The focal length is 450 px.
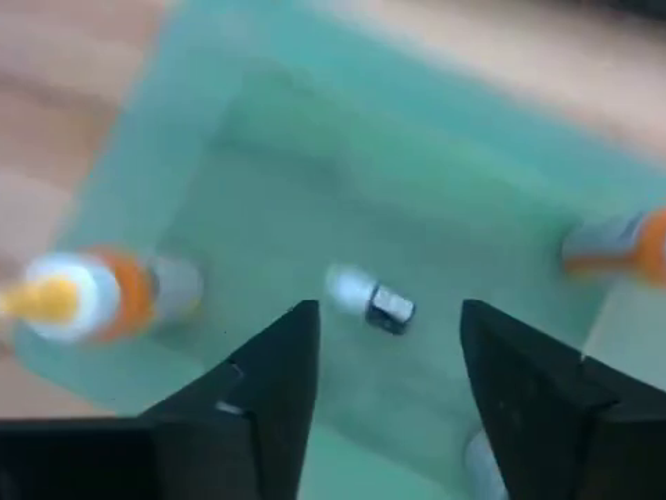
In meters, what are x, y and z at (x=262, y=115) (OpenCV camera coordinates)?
(-0.039, -0.076, 0.259)

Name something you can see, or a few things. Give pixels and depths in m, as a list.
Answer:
- tray floor [278, 167]: 0.257 m
- tiny white-and-dark bottle [373, 297]: 0.246 m

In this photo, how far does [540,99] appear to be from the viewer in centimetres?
24.8

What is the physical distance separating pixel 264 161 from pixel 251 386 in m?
0.205

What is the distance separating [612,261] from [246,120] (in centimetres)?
20.2

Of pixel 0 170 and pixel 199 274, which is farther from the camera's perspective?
pixel 0 170

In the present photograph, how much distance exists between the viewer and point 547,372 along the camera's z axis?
0.071 metres

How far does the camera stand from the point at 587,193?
243mm

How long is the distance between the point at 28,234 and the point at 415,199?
0.725 ft

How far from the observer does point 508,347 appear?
0.084 metres

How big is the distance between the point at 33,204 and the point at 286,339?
0.248 m

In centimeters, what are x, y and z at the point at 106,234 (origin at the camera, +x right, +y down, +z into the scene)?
(-12.8, -0.9, 26.2)

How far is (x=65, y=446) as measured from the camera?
37mm

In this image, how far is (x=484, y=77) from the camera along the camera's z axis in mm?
251

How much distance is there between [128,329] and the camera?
0.182m

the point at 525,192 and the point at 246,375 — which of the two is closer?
the point at 246,375

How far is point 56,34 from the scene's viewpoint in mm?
271
